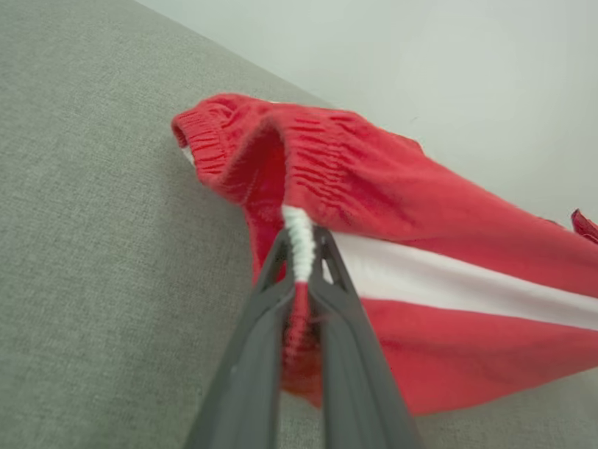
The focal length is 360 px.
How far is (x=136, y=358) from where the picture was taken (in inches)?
5.17

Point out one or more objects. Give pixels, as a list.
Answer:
- elastic waistband (296, 146)

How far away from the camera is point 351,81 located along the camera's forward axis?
58.3cm

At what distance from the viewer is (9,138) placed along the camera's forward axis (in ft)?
0.524

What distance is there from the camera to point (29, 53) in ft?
0.671

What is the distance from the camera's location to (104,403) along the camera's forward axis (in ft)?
0.387

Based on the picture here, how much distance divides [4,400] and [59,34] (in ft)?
0.768

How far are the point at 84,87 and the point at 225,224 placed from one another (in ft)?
0.395

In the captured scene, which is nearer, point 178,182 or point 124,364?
point 124,364

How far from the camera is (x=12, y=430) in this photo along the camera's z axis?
102 mm

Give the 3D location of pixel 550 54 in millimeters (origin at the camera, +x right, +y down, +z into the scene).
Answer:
(408, -278, 568)

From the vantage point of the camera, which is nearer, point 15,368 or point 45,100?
point 15,368

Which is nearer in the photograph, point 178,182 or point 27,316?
point 27,316

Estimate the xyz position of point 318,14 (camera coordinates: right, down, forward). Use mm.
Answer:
(27, -310, 523)

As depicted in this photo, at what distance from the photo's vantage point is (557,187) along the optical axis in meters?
0.725

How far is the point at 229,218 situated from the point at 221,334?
6.7cm

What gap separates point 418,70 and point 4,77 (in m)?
0.556

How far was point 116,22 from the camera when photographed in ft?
0.948
